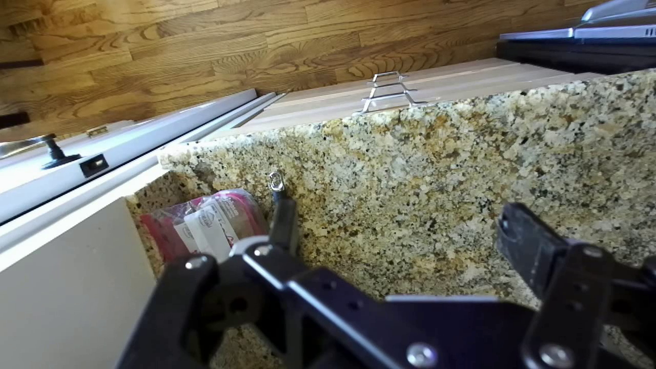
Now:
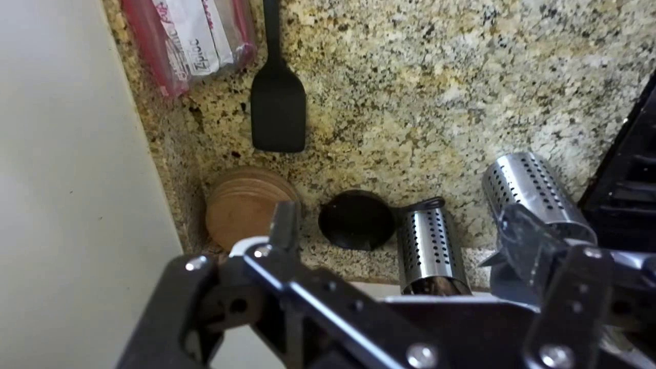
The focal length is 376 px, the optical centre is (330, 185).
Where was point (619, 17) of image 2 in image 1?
[611, 186]
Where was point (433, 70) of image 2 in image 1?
[446, 254]
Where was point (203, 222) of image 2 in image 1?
out of view
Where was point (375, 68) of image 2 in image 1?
[390, 260]
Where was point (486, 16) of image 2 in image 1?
[481, 204]
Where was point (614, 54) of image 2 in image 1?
[622, 216]
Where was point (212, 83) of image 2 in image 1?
hidden
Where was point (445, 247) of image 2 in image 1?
out of view
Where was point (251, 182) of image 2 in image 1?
out of view
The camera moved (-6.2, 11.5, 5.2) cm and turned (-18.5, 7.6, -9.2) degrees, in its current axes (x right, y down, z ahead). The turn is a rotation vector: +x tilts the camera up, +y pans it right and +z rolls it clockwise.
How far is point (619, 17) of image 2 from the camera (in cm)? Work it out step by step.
In image 1: (611, 186)
Lens distortion: small
Corrected for the turn = (611, 186) rotated by (18.5, -7.6, 9.2) degrees = (553, 106)
Disparity in y = 106 - 17 = 89 px
Pixels from centre = 106 - 185 = -79 px
Depth = (focal length * move down - pixels from centre * move ahead) / disparity = (376 * 11.5 - (-79) * 5.2) / 89 = (4324 - (-410.8)) / 89 = 4734.8 / 89 = 53.2 cm
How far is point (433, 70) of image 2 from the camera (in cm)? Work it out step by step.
In image 1: (446, 254)
Lens distortion: small
Corrected for the turn = (446, 254) rotated by (18.5, -7.6, 9.2) degrees = (390, 145)
Disparity in y = 145 - 70 = 75 px
Pixels from centre = 145 - 185 = -40 px
Depth = (focal length * move down - pixels from centre * move ahead) / disparity = (376 * 11.5 - (-40) * 5.2) / 75 = (4324 - (-208)) / 75 = 4532 / 75 = 60.4 cm
